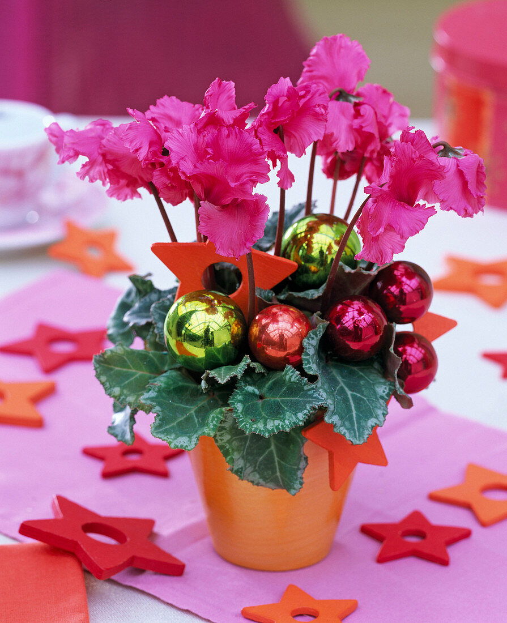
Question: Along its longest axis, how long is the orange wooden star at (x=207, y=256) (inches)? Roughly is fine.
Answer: approx. 3 in

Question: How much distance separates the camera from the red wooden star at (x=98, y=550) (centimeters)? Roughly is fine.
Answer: approx. 76 cm

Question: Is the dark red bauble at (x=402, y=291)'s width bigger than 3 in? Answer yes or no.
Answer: no

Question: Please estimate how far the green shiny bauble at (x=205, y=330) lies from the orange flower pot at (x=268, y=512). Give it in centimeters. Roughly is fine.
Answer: approx. 14 cm

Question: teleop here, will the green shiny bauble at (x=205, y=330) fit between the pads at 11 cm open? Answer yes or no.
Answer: yes

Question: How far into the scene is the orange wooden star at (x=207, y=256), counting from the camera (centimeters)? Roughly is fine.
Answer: approx. 75 cm

